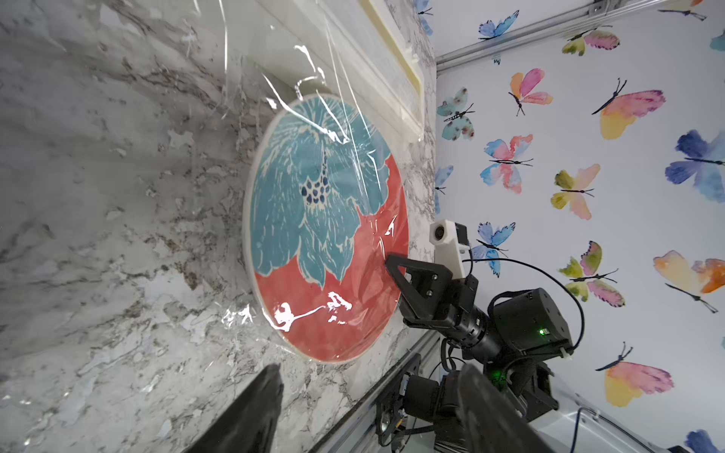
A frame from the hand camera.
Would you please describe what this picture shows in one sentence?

A black robot arm reaches toward a plate with a blue flower on a red background, beside clear plastic film on a marble-patterned surface, with a decorated white wall behind.

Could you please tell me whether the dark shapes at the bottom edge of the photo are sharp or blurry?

They are blurry.

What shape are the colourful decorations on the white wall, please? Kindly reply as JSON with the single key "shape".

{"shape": "butterfly"}

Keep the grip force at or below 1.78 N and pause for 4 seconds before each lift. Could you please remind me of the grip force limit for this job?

1.78 N

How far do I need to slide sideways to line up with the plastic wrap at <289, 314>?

0.053 meters left or so.

